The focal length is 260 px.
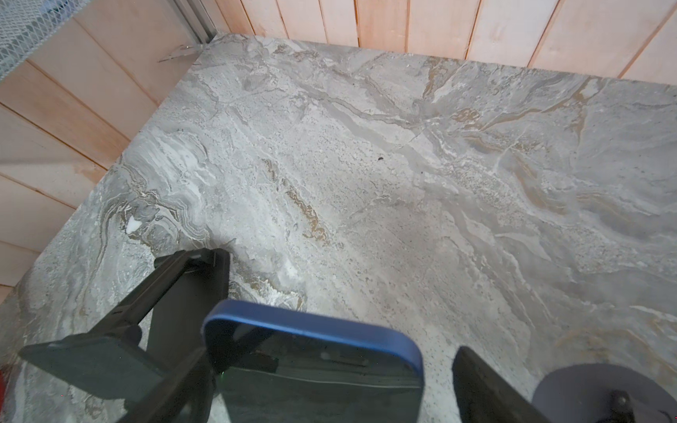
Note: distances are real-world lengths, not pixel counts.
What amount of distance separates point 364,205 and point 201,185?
190 mm

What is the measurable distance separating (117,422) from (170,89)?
50.9 cm

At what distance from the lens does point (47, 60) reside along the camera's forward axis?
0.315 metres

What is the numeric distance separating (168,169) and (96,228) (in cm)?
10.3

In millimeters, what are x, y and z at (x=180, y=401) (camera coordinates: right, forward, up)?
(-46, 74, -51)

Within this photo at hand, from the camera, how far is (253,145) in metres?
0.306

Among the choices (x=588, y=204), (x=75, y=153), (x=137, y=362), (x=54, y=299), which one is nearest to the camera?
(x=137, y=362)

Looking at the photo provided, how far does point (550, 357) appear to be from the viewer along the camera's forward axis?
0.567 feet

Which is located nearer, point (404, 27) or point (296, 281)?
point (296, 281)

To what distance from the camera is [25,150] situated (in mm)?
321

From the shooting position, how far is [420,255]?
21.6cm

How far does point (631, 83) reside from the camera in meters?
0.240

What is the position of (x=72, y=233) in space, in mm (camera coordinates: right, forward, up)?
(-321, 309, -25)

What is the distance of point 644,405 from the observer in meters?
0.148

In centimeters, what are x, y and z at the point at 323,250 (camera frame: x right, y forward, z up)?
(-1.4, 23.6, -3.3)

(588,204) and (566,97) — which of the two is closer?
(588,204)

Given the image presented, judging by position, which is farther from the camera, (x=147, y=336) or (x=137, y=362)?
(x=147, y=336)

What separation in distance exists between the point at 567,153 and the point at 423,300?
17.1cm

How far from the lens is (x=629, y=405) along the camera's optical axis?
151 mm

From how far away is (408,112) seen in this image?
278 millimetres

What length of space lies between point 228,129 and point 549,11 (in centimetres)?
35.2

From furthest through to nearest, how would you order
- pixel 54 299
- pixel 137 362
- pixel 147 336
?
pixel 54 299 → pixel 147 336 → pixel 137 362

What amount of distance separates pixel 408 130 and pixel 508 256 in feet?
0.462
